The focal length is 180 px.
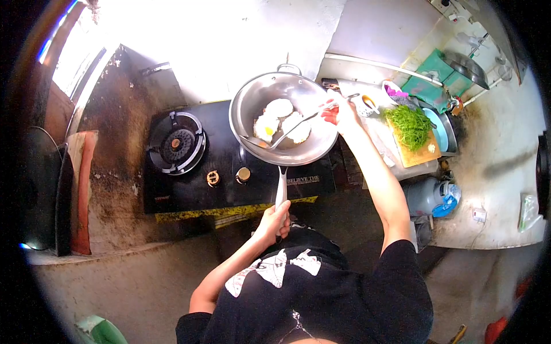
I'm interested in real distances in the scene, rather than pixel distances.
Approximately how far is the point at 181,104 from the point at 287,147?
58.9cm

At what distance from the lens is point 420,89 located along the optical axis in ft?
2.363

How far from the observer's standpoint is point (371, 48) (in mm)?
546

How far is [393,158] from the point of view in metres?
0.664

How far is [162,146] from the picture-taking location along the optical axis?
559mm

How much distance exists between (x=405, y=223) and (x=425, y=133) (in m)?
0.630

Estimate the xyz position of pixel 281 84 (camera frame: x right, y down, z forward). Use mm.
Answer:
(-2, -276, 490)

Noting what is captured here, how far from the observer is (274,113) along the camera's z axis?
0.617 m

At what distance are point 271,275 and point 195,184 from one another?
0.488 m

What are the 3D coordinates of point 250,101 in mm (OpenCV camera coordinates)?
(-100, -228, 509)

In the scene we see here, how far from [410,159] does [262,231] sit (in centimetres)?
72.4

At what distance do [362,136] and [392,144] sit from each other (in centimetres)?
47.5

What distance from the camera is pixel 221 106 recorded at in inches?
28.71

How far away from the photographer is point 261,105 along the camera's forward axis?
57.5cm

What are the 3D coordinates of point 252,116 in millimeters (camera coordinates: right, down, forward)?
(-101, -199, 575)

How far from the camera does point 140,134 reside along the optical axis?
0.567 metres

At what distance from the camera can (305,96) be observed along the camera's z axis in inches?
21.49
